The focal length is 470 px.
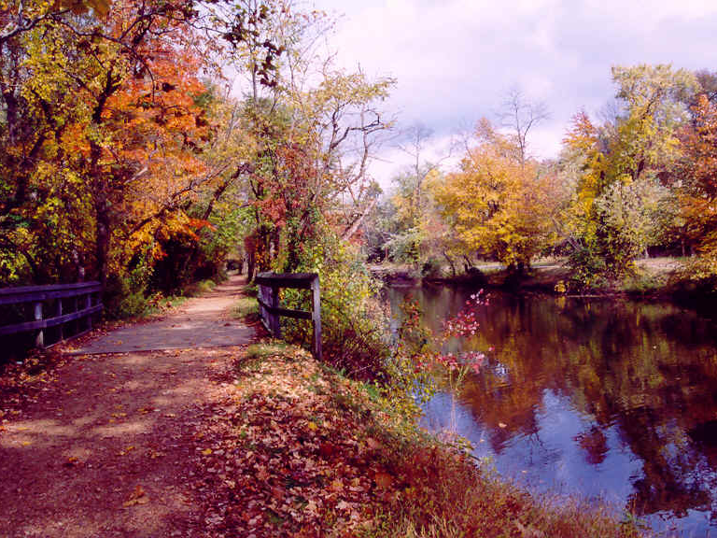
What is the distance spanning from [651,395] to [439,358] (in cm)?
609

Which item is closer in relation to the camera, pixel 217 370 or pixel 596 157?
pixel 217 370

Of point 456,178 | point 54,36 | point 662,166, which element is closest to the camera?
point 54,36

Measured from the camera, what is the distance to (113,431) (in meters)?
4.75

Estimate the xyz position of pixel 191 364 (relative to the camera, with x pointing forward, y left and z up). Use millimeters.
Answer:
(7406, 2645, -1517)

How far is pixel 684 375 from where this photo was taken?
12.4 m

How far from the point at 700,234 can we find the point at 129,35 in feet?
74.4

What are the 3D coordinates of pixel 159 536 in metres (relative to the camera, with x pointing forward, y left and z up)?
(3.19, 1.37, -1.83)

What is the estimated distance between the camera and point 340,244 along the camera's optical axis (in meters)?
10.3

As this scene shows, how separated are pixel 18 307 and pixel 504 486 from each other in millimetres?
7837

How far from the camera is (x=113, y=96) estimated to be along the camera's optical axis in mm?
12184

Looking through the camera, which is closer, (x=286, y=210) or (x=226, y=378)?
(x=226, y=378)

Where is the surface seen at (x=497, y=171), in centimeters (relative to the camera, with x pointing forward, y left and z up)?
(3358, -975, 688)

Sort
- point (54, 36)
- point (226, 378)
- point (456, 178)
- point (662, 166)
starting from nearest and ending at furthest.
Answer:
point (226, 378) → point (54, 36) → point (662, 166) → point (456, 178)

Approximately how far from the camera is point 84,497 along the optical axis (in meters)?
3.58

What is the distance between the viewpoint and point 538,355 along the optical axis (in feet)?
50.1

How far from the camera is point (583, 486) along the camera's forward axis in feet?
24.7

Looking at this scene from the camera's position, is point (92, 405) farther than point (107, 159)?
No

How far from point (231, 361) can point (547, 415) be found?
699 cm

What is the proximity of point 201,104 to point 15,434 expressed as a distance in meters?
18.4

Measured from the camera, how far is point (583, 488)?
743 cm

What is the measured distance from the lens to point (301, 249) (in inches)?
465

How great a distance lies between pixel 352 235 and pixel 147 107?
10.7m
